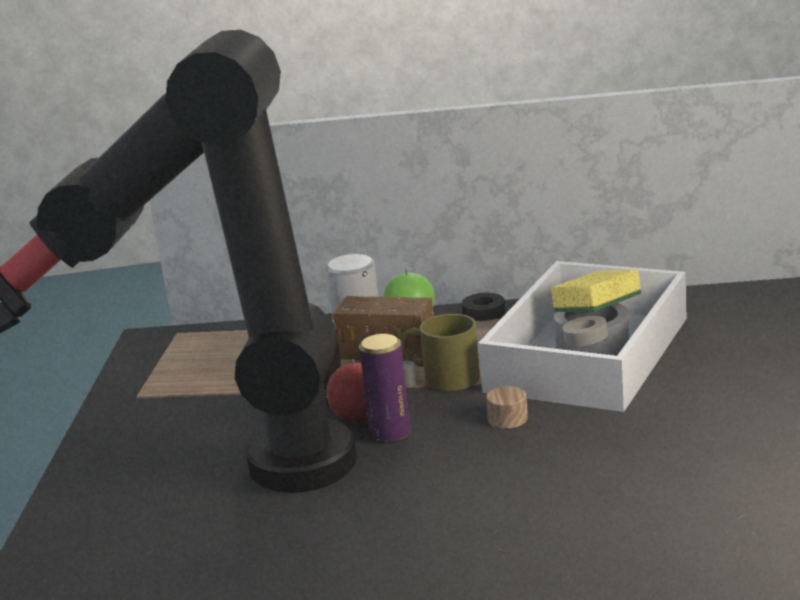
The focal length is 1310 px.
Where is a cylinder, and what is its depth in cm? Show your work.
Pixel: (506, 407)
Edges: (505, 386), (508, 427)
Size in the image = √((508 - 505)² + (427 - 386)²) = 41 px
Actual size ≈ 5.6 cm
Distance = focal length × actual size / size in the image = 1310 × 5.6 / 41 = 178.9 cm
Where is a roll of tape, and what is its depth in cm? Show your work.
Pixel: (483, 306)
Edges: (462, 306), (504, 306)
Size in the image = 504 - 462 = 42 px
Actual size ≈ 6.4 cm
Distance = focal length × actual size / size in the image = 1310 × 6.4 / 42 = 199.6 cm
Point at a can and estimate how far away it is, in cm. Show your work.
Pixel: (384, 388)
Edges: (378, 334), (391, 442)
Size in the image = √((391 - 378)² + (442 - 334)²) = 109 px
Actual size ≈ 14.1 cm
Distance = focal length × actual size / size in the image = 1310 × 14.1 / 109 = 169.5 cm
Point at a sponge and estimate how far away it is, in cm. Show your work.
Pixel: (596, 291)
Edges: (554, 305), (638, 277)
Size in the image = √((638 - 554)² + (305 - 277)²) = 89 px
Actual size ≈ 13.2 cm
Distance = focal length × actual size / size in the image = 1310 × 13.2 / 89 = 194.3 cm
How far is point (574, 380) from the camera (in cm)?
172.2
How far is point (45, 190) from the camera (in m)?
4.38
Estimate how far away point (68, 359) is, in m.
3.83
